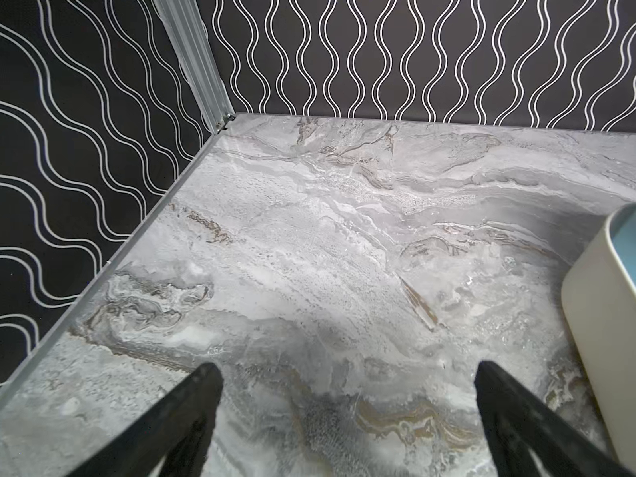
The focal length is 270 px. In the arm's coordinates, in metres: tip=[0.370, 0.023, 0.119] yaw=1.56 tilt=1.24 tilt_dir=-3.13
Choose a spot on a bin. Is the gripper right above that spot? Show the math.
Bin: pixel (620, 332)
Spot straight below the gripper: (354, 437)
Offset right in the image ~ 0.162 m
Offset up in the image ~ 0.040 m
Image right, in the arm's axes = (cos(yaw), sin(yaw)) = (cos(1.56), sin(1.56)) = (0.011, 1.000)
Image up, in the arm's axes = (-sin(yaw), cos(yaw)) = (-1.000, 0.011)
Move = offset right * image right + offset up * image up = 0.162 * (0.011, 1.000) + 0.040 * (-1.000, 0.011) = (-0.038, 0.162) m
New position = tip + move = (0.370, 0.023) + (-0.038, 0.162) = (0.332, 0.185) m
Length of the move = sqrt((-0.038)**2 + 0.162**2) = 0.166 m
Lined up (within 0.02 m)? 0.166 >= 0.02, so no
